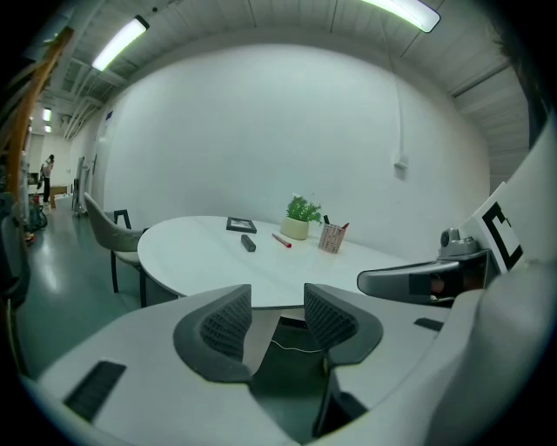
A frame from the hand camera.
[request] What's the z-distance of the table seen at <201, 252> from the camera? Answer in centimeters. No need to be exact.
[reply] Around 29 cm.
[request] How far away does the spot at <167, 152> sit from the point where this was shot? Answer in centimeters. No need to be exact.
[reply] The spot at <167, 152> sits about 81 cm away.
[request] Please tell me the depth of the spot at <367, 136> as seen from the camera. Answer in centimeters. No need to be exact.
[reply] 66 cm or so.
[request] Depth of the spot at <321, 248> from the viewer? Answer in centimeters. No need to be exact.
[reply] About 51 cm.
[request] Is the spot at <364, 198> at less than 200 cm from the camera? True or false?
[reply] true
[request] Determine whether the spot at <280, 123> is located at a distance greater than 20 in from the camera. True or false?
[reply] true
